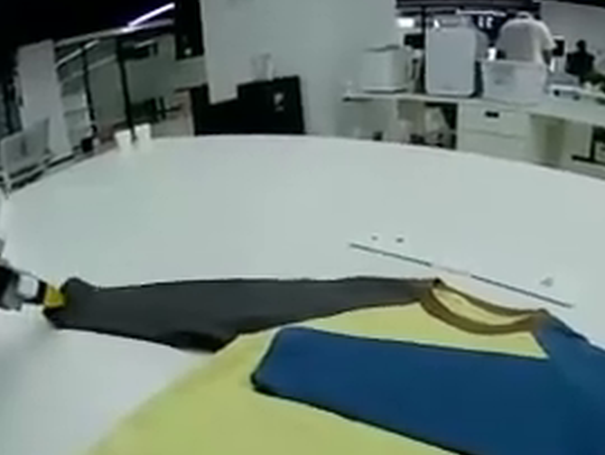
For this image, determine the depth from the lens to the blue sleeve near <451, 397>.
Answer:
It's 13 inches away.
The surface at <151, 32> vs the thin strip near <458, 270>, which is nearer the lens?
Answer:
The thin strip near <458, 270>.
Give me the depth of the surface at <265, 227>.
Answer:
Its depth is about 28 inches.
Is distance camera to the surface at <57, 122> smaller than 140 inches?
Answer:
no
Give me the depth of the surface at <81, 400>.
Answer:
About 15 inches from the camera.
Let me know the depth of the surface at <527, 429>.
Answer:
About 11 inches.
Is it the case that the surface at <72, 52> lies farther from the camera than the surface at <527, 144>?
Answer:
yes
